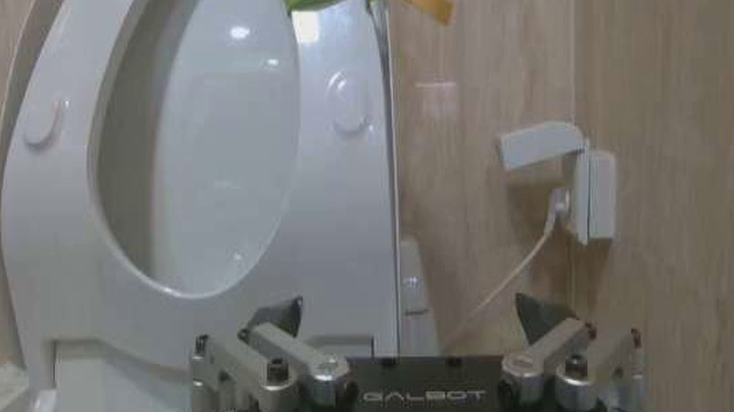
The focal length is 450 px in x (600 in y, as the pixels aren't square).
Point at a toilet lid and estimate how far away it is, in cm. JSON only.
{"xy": [193, 177], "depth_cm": 49.4}
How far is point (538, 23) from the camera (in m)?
0.770
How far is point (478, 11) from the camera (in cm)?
77.2
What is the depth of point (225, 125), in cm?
49.8
